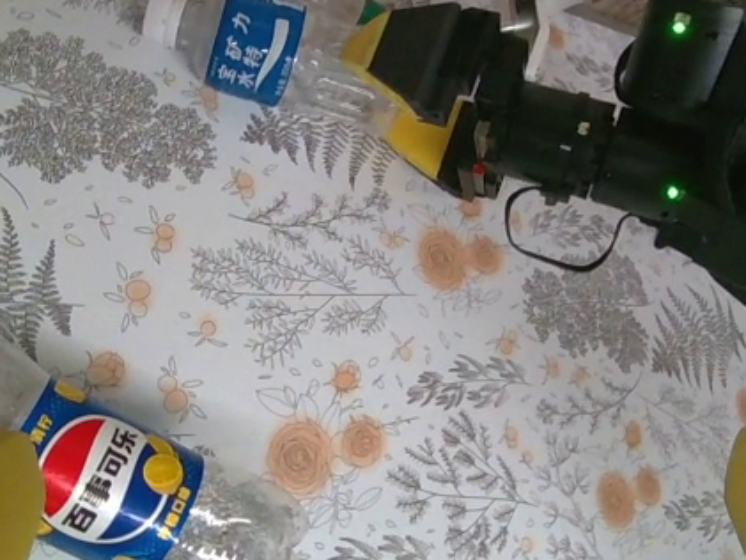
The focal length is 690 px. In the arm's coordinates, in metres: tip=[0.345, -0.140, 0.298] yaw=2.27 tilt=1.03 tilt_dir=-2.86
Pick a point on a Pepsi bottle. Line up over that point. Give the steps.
Pepsi bottle: pixel (192, 527)
Spot straight below the gripper: (58, 515)
Gap right in the image ~ 0.053 m
Gap up in the image ~ -0.004 m
Image right, in the arm's axes = (cos(yaw), sin(yaw)) = (cos(2.27), sin(2.27)) = (-0.644, 0.765)
Image up, in the arm's axes = (-sin(yaw), cos(yaw)) = (-0.765, -0.644)
Move = gap right * image right + gap up * image up = 0.053 * (-0.644, 0.765) + (-0.004) * (-0.765, -0.644) = (-0.031, 0.043) m
New position = tip + move = (0.345, -0.140) + (-0.031, 0.043) = (0.314, -0.097) m
Length of the move = sqrt((-0.031)**2 + 0.043**2) = 0.053 m
Lined up to begin with (within 0.02 m)? 0.053 >= 0.02, so no
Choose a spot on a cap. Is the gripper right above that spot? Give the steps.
Cap: pixel (163, 7)
Spot straight below the gripper: (58, 515)
Gap right in the image ~ 0.017 m
Gap up in the image ~ 0.278 m
Image right, in the arm's axes = (cos(yaw), sin(yaw)) = (cos(2.27), sin(2.27)) = (-0.644, 0.765)
Image up, in the arm's axes = (-sin(yaw), cos(yaw)) = (-0.765, -0.644)
Move = gap right * image right + gap up * image up = 0.017 * (-0.644, 0.765) + 0.278 * (-0.765, -0.644) = (-0.224, -0.166) m
New position = tip + move = (0.345, -0.140) + (-0.224, -0.166) = (0.121, -0.306) m
Length of the move = sqrt((-0.224)**2 + (-0.166)**2) = 0.279 m
Lined up (within 0.02 m)? 0.279 >= 0.02, so no
